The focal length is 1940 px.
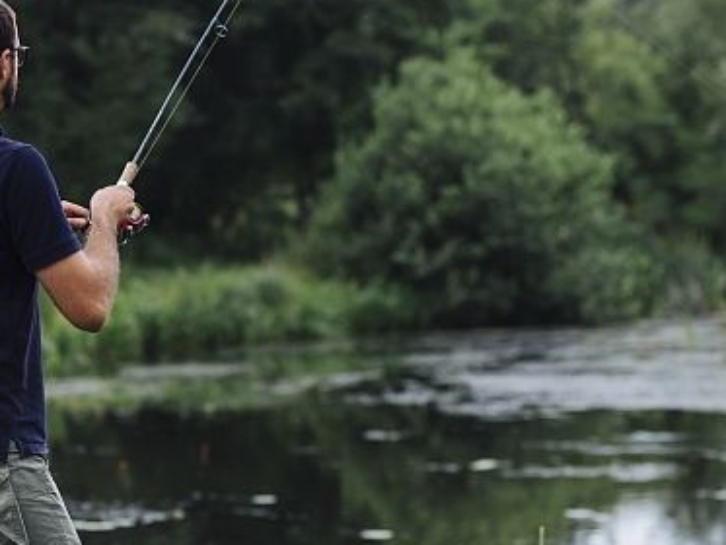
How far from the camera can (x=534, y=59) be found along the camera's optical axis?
5017cm

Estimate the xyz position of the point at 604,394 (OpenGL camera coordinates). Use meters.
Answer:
(2.49, -1.25, -20.10)

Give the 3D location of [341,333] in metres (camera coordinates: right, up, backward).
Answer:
(-0.36, -1.02, -32.48)

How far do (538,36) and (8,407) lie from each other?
47496mm

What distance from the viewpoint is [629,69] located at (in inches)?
2053

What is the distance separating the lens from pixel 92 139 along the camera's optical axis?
36.6 m

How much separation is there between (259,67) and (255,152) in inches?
75.5

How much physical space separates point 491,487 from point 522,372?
10.2 metres

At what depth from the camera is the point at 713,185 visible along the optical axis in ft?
164

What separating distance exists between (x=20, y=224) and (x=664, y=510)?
29.0 feet

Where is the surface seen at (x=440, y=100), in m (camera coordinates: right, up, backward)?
(1.44, 3.18, -35.86)

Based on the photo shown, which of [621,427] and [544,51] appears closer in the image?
[621,427]

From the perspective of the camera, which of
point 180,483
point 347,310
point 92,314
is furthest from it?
point 347,310

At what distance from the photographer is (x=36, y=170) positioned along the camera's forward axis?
3.84 meters

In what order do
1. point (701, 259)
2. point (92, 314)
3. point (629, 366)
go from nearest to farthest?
point (92, 314)
point (629, 366)
point (701, 259)

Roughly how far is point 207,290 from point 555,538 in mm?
19507

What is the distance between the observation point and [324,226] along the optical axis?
3621 centimetres

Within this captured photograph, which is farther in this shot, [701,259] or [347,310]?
[701,259]

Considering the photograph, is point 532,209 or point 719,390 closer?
point 719,390

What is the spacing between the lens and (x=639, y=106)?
52.8 m

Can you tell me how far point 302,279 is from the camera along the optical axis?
114 ft

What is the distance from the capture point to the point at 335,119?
43.4 m

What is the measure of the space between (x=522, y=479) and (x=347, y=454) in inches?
83.6
